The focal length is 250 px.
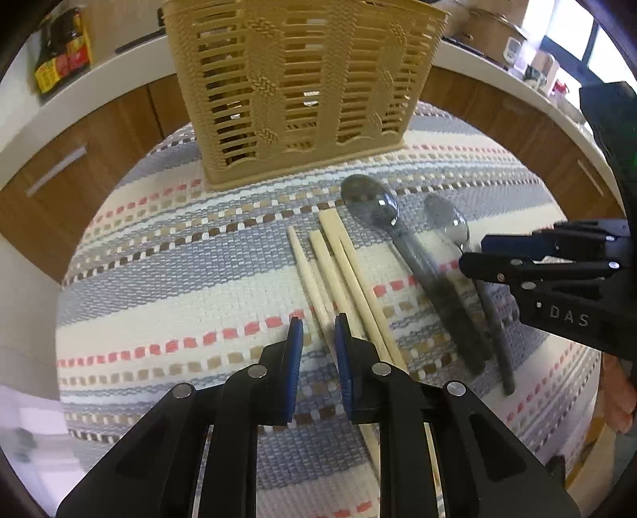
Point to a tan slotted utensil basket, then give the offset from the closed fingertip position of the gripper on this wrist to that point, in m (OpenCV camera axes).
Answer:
(302, 84), offset (-0.009, -0.141, -0.014)

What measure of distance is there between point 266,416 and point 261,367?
1.9 centimetres

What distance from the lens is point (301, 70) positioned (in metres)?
0.107

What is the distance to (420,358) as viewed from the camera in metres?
0.125

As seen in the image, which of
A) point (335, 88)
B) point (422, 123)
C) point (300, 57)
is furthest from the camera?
point (422, 123)

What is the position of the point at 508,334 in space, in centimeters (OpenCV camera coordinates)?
(13.9, 5.2, 13.4)

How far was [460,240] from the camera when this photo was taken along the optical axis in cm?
16.4

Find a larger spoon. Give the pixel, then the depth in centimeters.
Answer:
[414,263], 15.2 centimeters

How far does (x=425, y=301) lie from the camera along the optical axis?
142mm

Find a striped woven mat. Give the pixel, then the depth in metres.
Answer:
(167, 254), 0.142 metres

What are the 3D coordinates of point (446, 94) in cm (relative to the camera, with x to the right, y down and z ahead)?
(24.8, -32.8, 34.0)

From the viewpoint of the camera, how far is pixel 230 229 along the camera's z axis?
153 millimetres

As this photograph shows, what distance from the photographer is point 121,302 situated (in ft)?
0.407

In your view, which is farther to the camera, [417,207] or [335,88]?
[417,207]

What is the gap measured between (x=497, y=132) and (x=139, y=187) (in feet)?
2.629

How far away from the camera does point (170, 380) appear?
10.9 centimetres

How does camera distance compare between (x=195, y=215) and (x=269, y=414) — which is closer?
(x=269, y=414)

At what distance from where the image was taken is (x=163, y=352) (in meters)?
0.115

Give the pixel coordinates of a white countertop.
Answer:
(99, 71)

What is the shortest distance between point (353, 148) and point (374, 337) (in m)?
0.146

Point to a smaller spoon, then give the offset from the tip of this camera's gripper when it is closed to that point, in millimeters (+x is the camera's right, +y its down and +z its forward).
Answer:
(453, 230), offset (106, -61, 38)

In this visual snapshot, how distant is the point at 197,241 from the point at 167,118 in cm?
21.2
